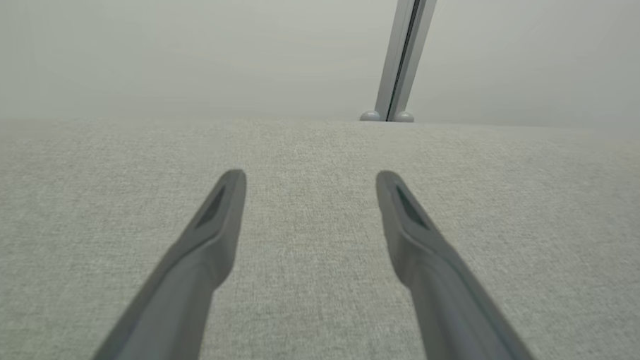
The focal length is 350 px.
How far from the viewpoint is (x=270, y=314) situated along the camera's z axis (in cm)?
16.9

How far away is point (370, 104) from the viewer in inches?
26.15

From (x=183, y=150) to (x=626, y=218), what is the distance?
345mm

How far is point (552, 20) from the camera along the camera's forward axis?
23.51 inches

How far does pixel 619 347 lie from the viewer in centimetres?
17.0

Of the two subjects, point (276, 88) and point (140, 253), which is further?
point (276, 88)

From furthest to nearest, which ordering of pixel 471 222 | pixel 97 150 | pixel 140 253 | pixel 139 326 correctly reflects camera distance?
pixel 97 150
pixel 471 222
pixel 140 253
pixel 139 326

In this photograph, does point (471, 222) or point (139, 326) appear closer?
point (139, 326)

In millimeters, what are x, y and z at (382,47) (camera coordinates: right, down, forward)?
(111, -235, 601)

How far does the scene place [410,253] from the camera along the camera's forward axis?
8.0 centimetres

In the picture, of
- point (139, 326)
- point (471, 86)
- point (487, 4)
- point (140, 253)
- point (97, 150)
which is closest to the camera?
point (139, 326)

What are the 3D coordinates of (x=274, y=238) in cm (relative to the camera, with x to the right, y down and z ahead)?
(-2.7, 3.4, 20.7)

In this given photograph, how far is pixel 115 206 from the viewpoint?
0.218m

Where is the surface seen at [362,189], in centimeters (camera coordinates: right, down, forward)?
(3.1, 0.7, 25.2)

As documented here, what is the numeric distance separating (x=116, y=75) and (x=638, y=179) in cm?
72.0

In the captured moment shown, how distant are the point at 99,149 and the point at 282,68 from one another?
388 mm

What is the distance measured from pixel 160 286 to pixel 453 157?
0.282 m

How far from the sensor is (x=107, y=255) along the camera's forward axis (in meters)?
0.188

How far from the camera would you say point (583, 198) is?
0.888ft

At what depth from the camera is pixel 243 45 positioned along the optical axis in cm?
57.2

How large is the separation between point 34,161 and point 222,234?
0.848 ft

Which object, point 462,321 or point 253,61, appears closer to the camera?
point 462,321

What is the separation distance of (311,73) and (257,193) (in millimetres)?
425
